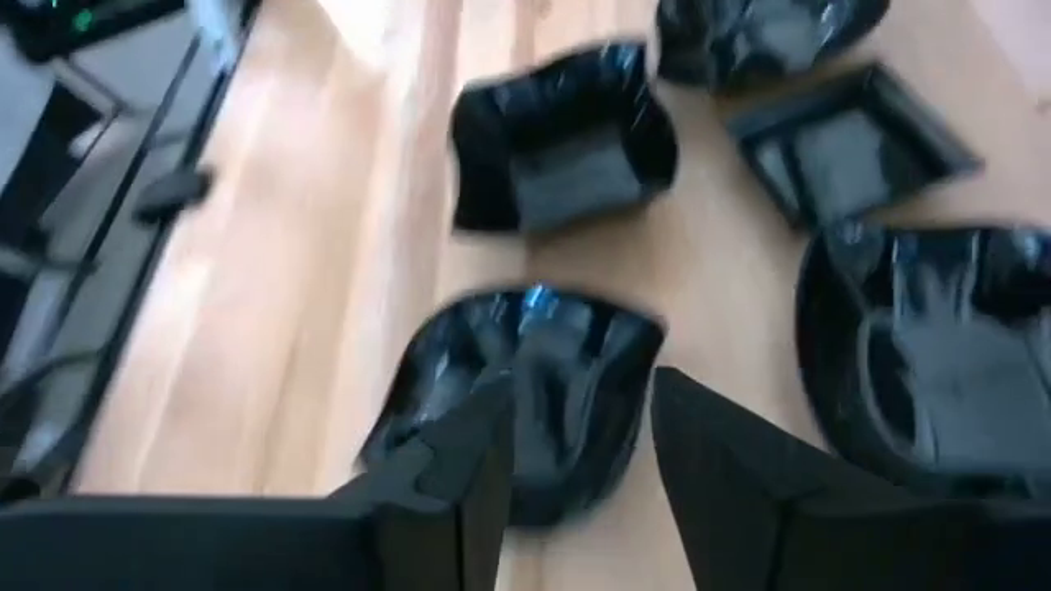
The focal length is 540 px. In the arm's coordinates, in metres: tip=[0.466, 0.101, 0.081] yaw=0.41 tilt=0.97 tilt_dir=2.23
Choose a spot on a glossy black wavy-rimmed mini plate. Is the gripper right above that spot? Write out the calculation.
Glossy black wavy-rimmed mini plate: at (564, 133)
Where the gripper would land: (637, 470)
Error right in the picture: about -0.012 m
Error up in the picture: about 0.135 m
Picture right, in the arm's axes = (cos(yaw), sin(yaw)) = (cos(0.41), sin(0.41)) = (0.917, 0.399)
Picture up, in the arm's axes = (-sin(yaw), cos(yaw)) = (-0.399, 0.917)
Move = error right * picture right + error up * picture up = -0.012 * (0.917, 0.399) + 0.135 * (-0.399, 0.917) = (-0.065, 0.119) m
Goal = tip + move = (0.466, 0.101) + (-0.065, 0.119) = (0.401, 0.220) m
Distance to move = sqrt((-0.065)^2 + 0.119^2) = 0.136 m
Lined up (within 0.02 m)? 0.136 >= 0.02, so no
